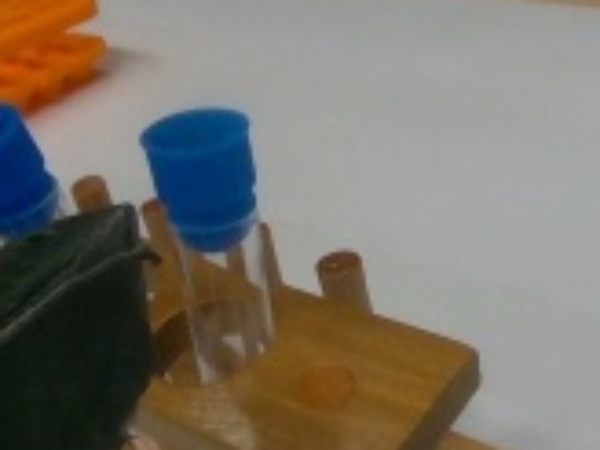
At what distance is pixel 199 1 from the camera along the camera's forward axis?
59.1 centimetres

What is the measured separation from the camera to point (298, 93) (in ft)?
1.414

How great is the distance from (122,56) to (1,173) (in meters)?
0.408

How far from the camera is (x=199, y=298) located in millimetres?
138

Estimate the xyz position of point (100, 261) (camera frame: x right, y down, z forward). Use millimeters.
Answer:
(-19, 4, 83)

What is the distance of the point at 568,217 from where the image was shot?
292mm

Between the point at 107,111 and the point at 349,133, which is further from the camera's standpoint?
the point at 107,111

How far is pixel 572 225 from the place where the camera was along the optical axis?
287 mm

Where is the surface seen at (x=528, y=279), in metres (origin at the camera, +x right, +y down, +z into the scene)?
(0.079, 0.019, 0.269)

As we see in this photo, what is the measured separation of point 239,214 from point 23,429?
0.208ft

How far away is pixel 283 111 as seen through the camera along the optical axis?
0.418m

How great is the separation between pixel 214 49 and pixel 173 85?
0.163 feet

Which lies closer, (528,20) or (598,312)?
(598,312)

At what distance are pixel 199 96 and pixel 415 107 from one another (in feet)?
0.421

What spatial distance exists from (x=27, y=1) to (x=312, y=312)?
0.414 meters

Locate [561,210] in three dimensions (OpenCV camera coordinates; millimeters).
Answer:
(101, -5, 296)

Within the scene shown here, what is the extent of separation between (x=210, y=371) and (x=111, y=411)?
5.7cm

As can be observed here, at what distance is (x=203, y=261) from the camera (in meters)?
0.134

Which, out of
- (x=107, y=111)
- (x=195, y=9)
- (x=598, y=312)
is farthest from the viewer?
(x=195, y=9)

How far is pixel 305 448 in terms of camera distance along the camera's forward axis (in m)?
0.124

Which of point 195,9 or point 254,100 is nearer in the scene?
point 254,100

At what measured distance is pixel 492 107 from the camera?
14.73 inches

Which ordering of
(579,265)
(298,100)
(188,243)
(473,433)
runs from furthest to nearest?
(298,100)
(579,265)
(473,433)
(188,243)
